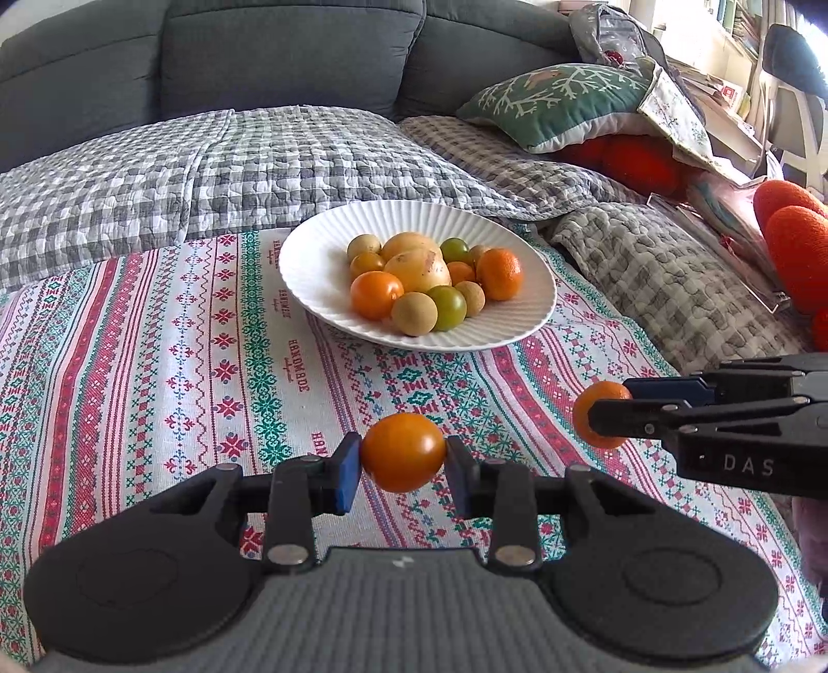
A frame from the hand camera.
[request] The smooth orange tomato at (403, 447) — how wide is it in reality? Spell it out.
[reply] Thirty-two millimetres
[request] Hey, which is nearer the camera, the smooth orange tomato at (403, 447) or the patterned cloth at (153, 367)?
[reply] The smooth orange tomato
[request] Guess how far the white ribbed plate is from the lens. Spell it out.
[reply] Two hundred eighty-nine millimetres
